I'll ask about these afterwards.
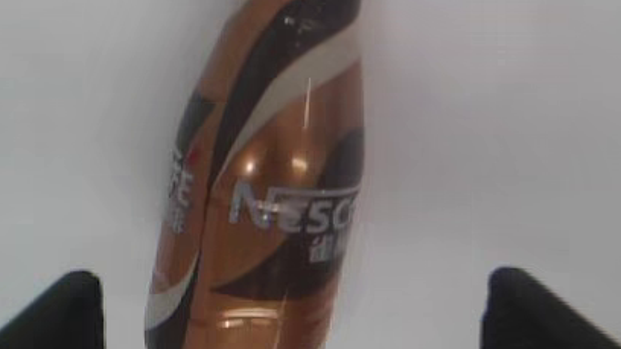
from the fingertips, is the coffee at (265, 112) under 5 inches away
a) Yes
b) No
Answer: a) Yes
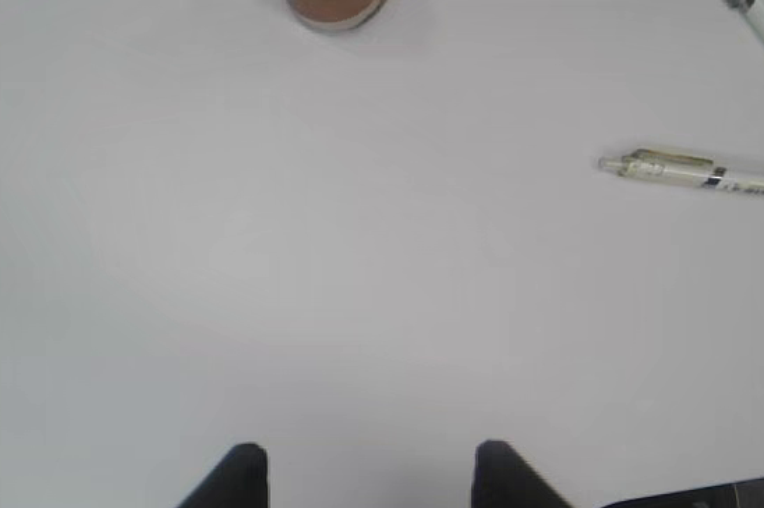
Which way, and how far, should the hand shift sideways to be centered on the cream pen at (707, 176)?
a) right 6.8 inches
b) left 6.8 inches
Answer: a) right 6.8 inches
